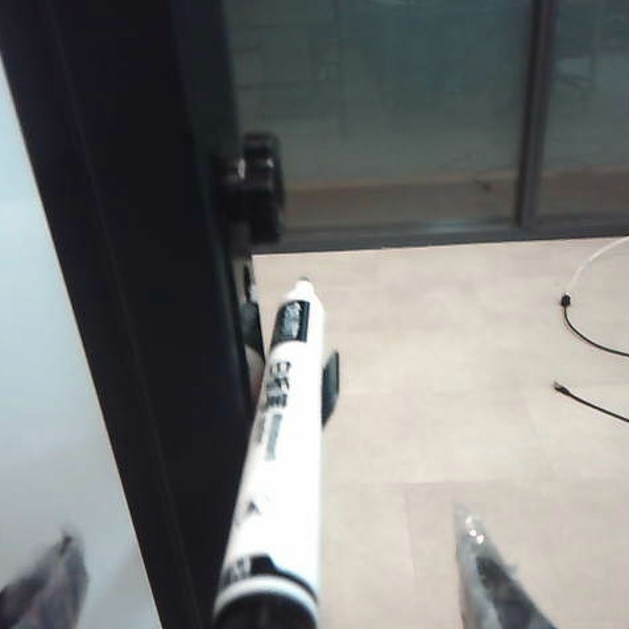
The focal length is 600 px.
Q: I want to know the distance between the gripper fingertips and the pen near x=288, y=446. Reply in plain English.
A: Distance from the fingertips to the pen near x=288, y=446: 2.3 cm.
